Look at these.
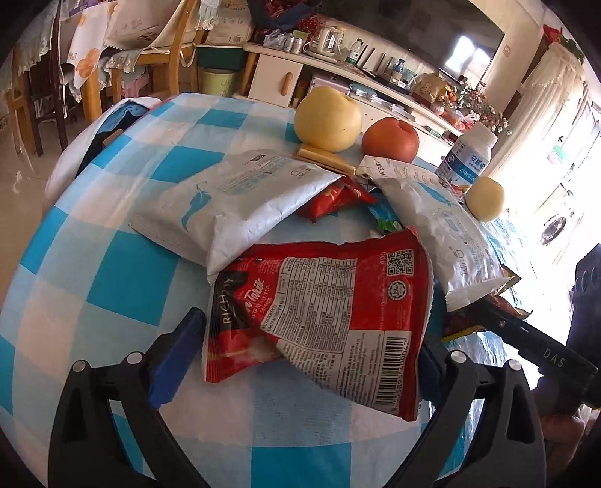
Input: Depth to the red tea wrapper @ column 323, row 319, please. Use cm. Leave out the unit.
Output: 10
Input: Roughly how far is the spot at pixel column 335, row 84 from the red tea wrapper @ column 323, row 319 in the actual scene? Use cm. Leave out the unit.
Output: 130
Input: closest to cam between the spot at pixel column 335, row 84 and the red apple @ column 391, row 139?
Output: red apple @ column 391, row 139
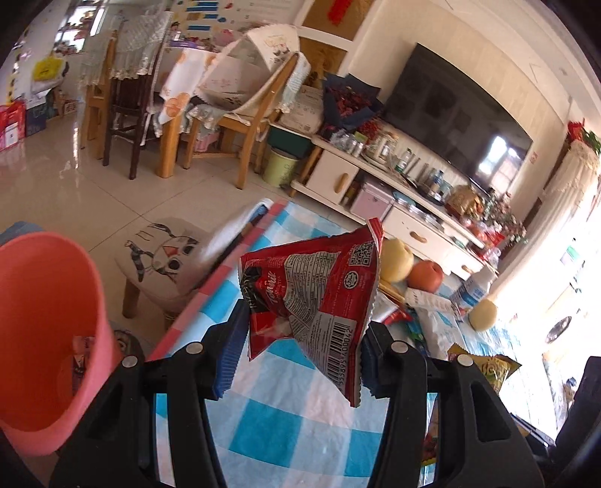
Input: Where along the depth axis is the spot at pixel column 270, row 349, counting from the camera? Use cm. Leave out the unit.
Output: 22
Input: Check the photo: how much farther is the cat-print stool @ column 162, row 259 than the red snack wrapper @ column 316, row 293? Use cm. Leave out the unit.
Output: 37
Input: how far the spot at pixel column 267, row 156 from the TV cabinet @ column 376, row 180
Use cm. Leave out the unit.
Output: 78
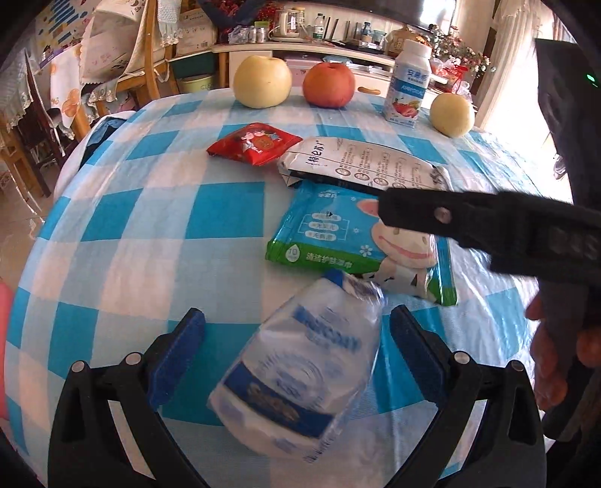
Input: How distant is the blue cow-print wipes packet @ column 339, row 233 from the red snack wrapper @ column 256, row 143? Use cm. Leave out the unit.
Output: 11
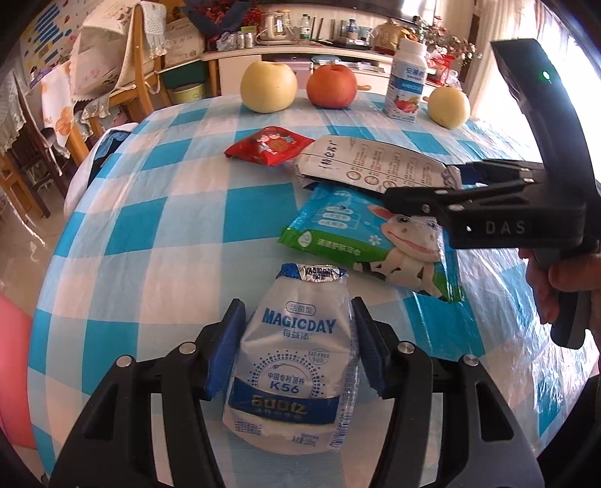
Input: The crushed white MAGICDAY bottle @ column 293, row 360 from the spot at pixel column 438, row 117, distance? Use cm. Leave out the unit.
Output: 42
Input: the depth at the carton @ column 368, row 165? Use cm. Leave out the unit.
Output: 17
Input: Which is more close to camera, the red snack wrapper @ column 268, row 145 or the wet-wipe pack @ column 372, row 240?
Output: wet-wipe pack
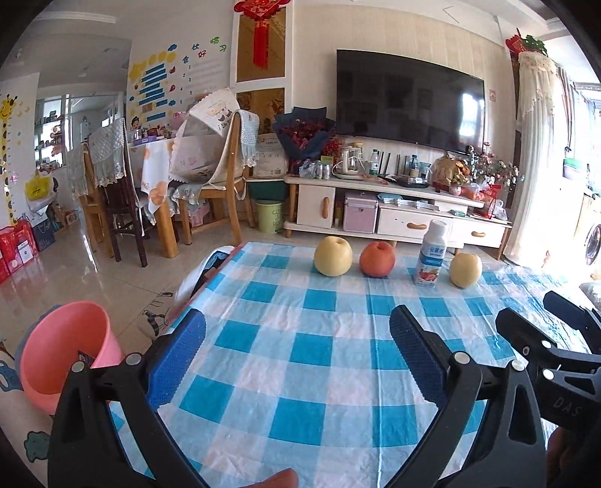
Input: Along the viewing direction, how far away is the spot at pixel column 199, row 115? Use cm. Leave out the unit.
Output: 108
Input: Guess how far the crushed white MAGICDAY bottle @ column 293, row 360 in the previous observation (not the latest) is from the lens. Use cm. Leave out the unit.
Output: 9
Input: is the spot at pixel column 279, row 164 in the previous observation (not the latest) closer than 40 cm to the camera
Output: Yes
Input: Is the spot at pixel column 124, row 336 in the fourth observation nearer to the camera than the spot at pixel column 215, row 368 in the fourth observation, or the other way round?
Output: spot at pixel column 215, row 368 in the fourth observation
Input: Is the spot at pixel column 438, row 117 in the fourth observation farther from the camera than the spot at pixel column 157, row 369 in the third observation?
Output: Yes
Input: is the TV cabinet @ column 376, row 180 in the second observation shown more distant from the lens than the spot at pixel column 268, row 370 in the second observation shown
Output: Yes
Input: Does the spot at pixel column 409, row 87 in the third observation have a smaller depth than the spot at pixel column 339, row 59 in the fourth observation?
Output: Yes
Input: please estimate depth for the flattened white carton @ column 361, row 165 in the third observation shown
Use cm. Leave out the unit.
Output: 17
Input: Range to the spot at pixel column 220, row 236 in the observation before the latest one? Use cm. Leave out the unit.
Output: 16
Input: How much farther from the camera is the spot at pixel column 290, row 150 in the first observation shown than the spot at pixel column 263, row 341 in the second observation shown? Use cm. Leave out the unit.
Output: 13
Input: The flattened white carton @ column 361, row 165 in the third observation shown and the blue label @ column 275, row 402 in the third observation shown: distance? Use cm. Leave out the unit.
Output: 16
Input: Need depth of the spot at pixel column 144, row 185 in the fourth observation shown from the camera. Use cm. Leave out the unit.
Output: 19
